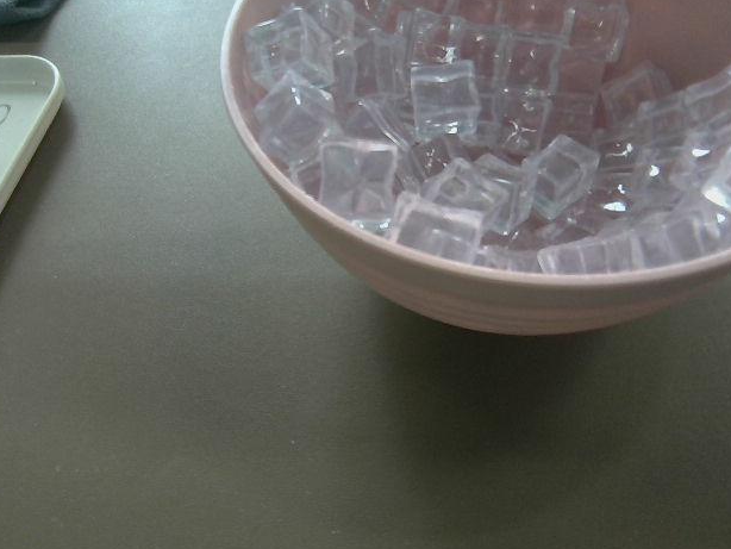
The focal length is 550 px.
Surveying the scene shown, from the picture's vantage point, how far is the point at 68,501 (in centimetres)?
20.4

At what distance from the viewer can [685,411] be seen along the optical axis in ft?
0.671

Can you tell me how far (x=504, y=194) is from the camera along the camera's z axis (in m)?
0.202

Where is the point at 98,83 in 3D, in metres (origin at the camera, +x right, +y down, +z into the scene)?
(-0.158, -0.113, 0.328)

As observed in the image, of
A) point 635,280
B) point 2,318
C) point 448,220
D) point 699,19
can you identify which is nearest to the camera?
point 635,280

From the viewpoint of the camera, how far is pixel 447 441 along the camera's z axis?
0.206 metres

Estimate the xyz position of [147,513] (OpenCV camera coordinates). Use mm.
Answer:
(-79, 87, 200)

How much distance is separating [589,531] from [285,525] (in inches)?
4.13

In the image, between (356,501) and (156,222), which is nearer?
(356,501)

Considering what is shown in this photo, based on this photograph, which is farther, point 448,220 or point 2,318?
point 2,318

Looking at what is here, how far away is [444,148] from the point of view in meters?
0.217

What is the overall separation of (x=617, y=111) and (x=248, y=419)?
19.7cm

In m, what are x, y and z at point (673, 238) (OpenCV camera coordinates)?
(0.092, -0.011, 0.165)

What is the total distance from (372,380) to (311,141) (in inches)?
3.80

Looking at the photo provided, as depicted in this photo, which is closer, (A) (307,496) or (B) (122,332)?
(A) (307,496)

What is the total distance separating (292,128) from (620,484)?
16.6 cm

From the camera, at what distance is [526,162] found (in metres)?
0.214

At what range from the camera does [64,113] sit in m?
0.317

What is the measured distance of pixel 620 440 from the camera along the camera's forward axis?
0.201 m

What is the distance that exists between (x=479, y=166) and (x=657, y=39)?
0.099 metres

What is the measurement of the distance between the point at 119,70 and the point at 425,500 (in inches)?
11.68

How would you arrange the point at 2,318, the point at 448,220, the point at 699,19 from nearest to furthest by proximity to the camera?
the point at 448,220, the point at 699,19, the point at 2,318

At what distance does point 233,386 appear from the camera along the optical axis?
0.224 m
